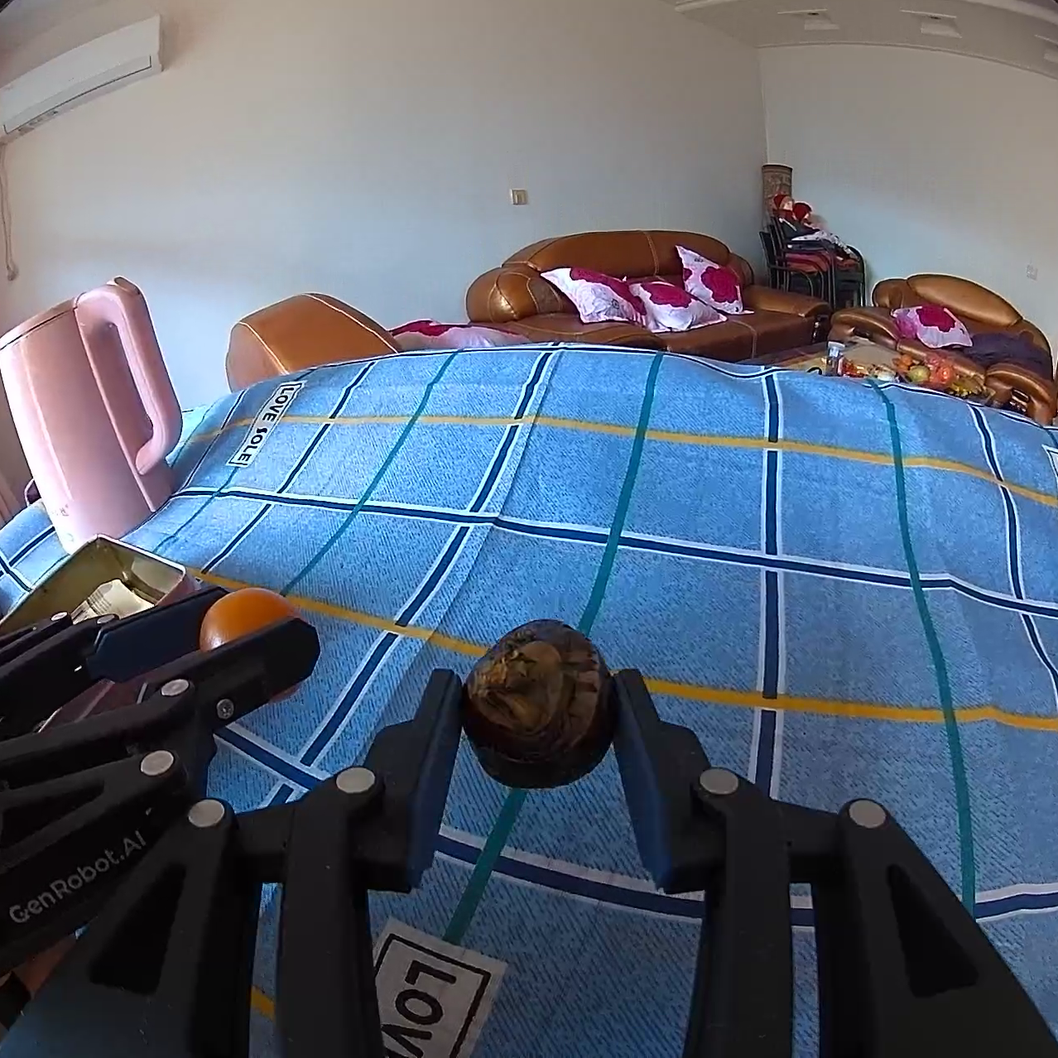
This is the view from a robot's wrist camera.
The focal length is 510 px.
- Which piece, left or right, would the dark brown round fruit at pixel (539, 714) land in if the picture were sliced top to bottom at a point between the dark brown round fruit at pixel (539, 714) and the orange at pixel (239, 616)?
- right
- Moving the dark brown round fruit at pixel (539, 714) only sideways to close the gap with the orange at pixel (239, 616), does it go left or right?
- left
